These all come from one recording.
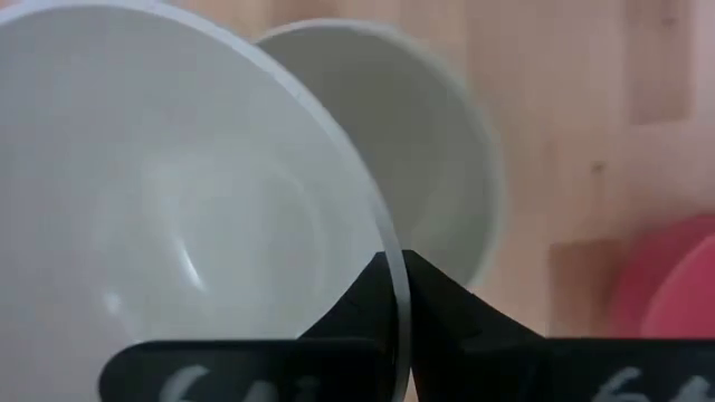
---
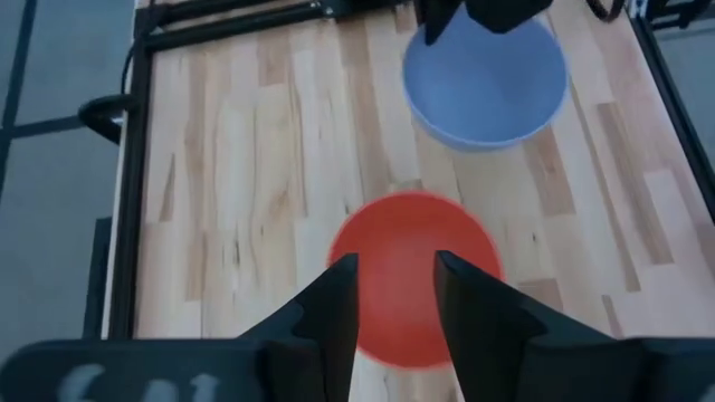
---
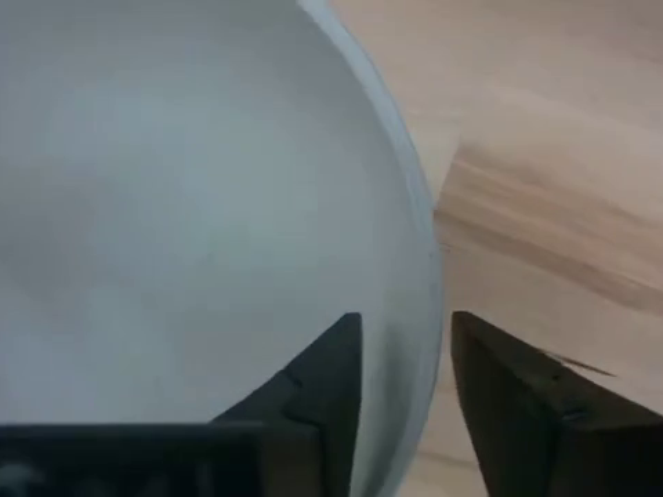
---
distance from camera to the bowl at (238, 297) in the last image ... 15 cm
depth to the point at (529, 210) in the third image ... 14 cm
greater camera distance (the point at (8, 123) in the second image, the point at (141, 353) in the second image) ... The point at (8, 123) in the second image
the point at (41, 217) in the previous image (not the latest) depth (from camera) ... 154 cm
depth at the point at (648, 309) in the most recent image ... 13 cm
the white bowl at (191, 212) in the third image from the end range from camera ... 13 cm
